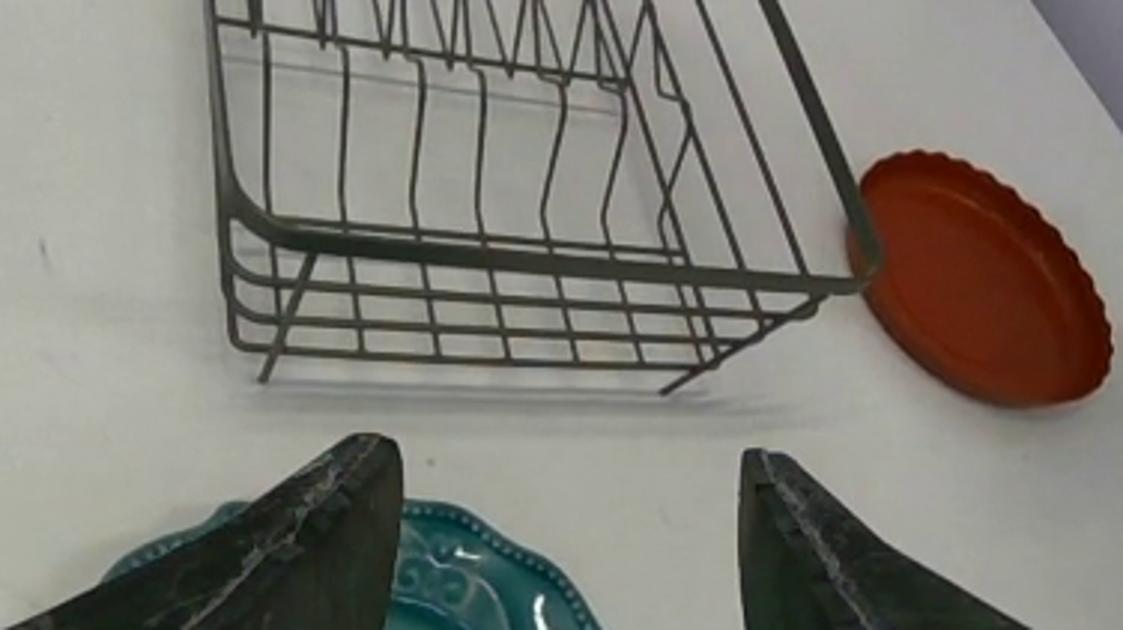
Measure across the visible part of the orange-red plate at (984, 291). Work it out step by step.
True size ≈ 17.1 cm
Edge pixels: (864, 174), (1086, 396)
Size in the image = √((1086 - 864)² + (396 - 174)²) = 314 px
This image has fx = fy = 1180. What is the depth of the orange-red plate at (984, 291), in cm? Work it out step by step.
Distance = focal length × true size / size in the image = 1180 × 17.1 / 314 = 64.3 cm
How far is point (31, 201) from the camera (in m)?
0.437
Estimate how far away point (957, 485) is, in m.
0.566
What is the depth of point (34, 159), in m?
0.448
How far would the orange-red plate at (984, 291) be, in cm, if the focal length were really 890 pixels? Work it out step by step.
Distance = focal length × true size / size in the image = 890 × 17.1 / 314 = 48.5 cm
